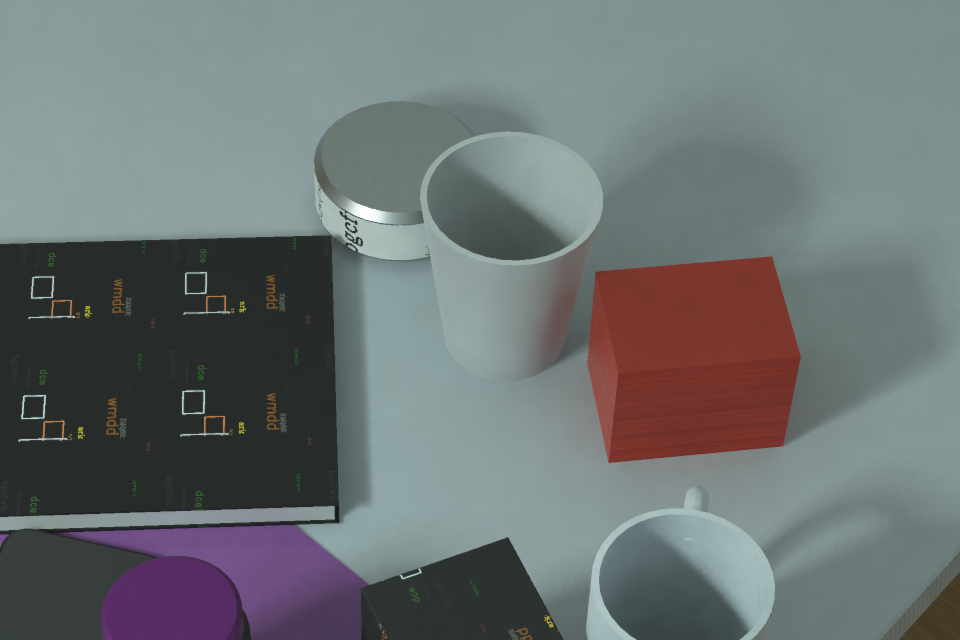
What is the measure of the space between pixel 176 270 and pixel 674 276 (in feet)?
0.802

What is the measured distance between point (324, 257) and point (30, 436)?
17.2cm

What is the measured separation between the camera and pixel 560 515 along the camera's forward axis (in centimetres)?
111.8

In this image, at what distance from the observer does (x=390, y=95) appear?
4.237ft

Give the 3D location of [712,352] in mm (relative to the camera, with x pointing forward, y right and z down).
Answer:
(1097, 104, 15)

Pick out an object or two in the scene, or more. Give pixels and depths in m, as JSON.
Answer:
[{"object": "block", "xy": [691, 359], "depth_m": 1.094}, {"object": "can", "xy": [381, 176], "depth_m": 1.205}]

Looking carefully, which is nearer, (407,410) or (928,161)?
(407,410)

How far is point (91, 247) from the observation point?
1.196 metres

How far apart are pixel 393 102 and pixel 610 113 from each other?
4.82 inches

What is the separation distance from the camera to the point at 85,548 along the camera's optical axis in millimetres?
1088

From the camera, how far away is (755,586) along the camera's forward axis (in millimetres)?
993

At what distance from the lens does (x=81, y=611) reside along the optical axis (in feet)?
3.499

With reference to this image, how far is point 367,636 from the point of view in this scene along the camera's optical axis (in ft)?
3.320

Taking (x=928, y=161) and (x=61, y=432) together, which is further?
(x=928, y=161)

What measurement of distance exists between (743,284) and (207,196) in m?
0.288

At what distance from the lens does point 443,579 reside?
0.999 meters

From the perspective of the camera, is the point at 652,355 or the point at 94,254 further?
the point at 94,254

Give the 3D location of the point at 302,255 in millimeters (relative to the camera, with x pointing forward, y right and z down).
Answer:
(1196, -87, -31)
